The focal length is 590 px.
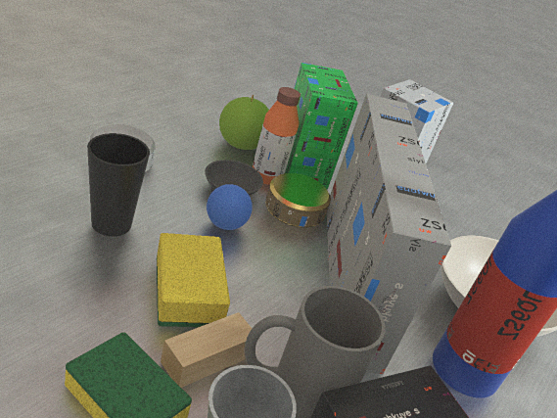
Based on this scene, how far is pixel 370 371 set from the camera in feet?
2.005

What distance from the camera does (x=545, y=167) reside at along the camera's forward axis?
113.2 cm

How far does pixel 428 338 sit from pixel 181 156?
0.424 meters

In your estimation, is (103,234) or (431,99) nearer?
(103,234)

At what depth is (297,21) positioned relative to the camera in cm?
148.5

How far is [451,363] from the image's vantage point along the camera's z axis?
0.615 meters

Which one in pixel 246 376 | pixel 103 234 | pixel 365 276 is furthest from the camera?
pixel 103 234

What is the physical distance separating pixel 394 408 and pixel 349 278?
0.157 m

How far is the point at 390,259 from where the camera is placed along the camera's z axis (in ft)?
1.721

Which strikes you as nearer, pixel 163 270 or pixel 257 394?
pixel 257 394

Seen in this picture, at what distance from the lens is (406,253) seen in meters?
0.519

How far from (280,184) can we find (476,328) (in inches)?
12.71

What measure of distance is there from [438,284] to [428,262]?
250 millimetres

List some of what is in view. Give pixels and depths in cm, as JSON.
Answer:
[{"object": "bowl", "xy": [233, 175], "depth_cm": 83.8}, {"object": "sponge", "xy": [127, 392], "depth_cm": 49.2}, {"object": "cup", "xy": [115, 181], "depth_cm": 63.0}, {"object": "can", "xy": [298, 200], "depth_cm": 77.3}]

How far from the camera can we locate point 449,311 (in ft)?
2.366

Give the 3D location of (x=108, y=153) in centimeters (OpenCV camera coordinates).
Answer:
(-19.3, -6.3, 67.1)

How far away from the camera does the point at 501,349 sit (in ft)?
1.892

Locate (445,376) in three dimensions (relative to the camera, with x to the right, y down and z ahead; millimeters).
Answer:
(177, 177, 625)
